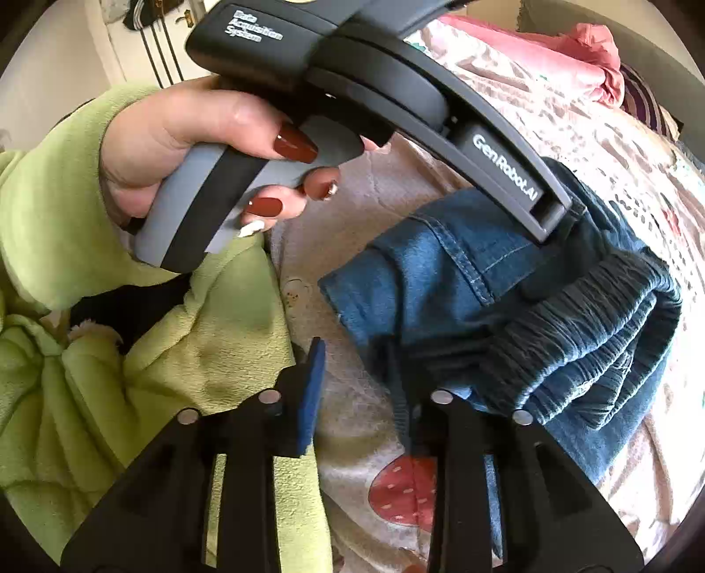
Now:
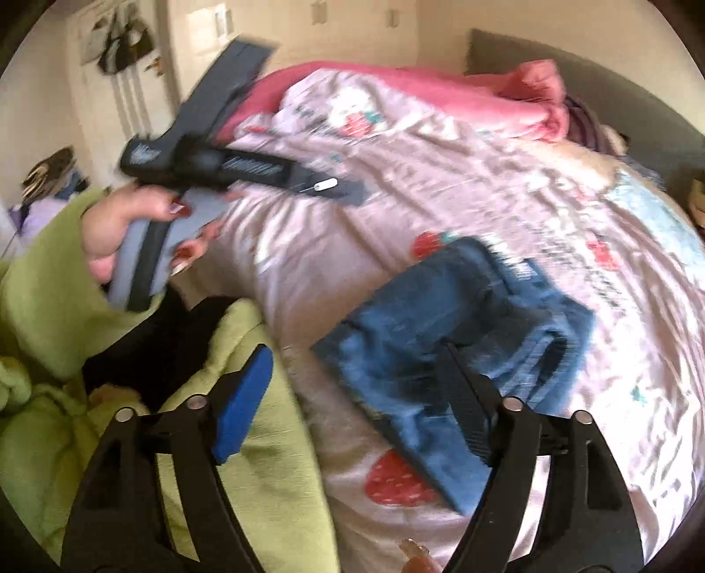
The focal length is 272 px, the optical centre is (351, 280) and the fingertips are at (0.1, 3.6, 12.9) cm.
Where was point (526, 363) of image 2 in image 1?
[622, 336]
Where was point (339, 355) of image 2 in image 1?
[360, 293]
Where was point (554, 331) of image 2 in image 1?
[663, 292]
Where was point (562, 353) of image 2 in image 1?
[671, 326]
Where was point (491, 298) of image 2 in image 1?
[580, 233]
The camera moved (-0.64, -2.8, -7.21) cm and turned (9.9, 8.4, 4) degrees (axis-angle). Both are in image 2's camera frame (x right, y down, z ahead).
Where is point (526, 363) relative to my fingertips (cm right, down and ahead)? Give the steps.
In image 1: (622, 336)
Lens distortion: too large to triangulate
Depth by eye: about 16.0 cm
Right of the camera: about 12.6 cm
Down from the camera: about 6.0 cm
Offset = (right, down, depth) - fingertips = (12.6, 6.0, 16.0) - (0.1, 3.6, 12.9) = (12.5, 2.4, 3.1) cm
If I closed now, would that point be between the fingertips? no
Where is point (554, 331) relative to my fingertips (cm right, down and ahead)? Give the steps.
In image 1: (663, 292)
Lens distortion: too large to triangulate
Depth by eye: about 15.8 cm
Right of the camera: about 15.1 cm
Down from the camera: about 3.8 cm
Offset = (right, down, depth) - fingertips = (15.1, 3.8, 15.8) - (0.1, 3.6, 12.9) = (15.0, 0.2, 2.9) cm
If I closed now, would that point be between the fingertips? no
